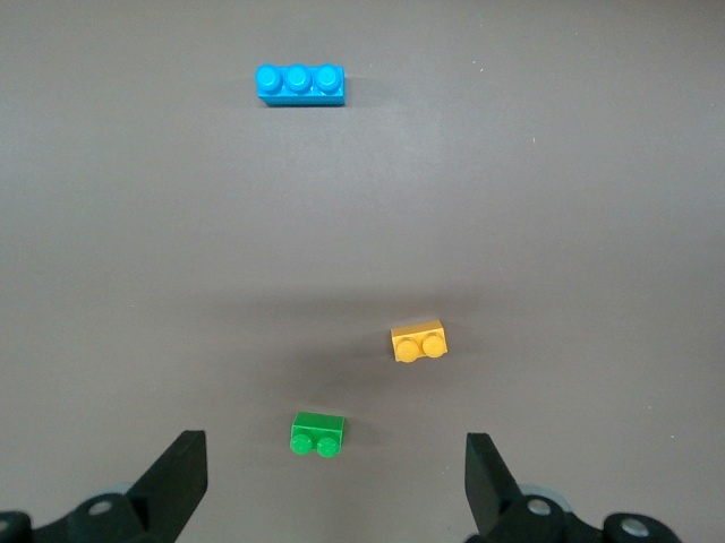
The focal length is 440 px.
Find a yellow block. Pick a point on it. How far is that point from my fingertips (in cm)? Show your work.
Where the fingertips would meet: at (338, 442), depth ≈ 16.4 cm
Yellow block: at (419, 339), depth ≈ 51.0 cm
Forward = object depth − fingertip depth = 51.0 − 16.4 = 34.6 cm
Right of the fingertips ≈ 7.3 cm
Down from the fingertips ≈ 1.2 cm
Total distance = √(forward² + right² + down²) = √(34.6² + 7.3² + 1.2²) = 35.4 cm
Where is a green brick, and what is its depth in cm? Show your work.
Position in the image: (315, 430)
Edge pixels: (291, 431), (343, 437)
Apparent size = √((343 − 291)² + (437 − 431)²) = 52 px
Actual size ≈ 6.4 cm
Depth = focal length × actual size ÷ apparent size = 440 × 6.4 ÷ 52 = 54.2 cm
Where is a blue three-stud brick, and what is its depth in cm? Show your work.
Position in the image: (283, 85)
Edge pixels: (257, 85), (343, 85)
Apparent size = 343 − 257 = 86 px
Actual size ≈ 9.1 cm
Depth = focal length × actual size ÷ apparent size = 440 × 9.1 ÷ 86 = 46.6 cm
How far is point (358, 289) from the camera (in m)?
0.547
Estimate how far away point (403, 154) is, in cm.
52.2
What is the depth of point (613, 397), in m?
0.568
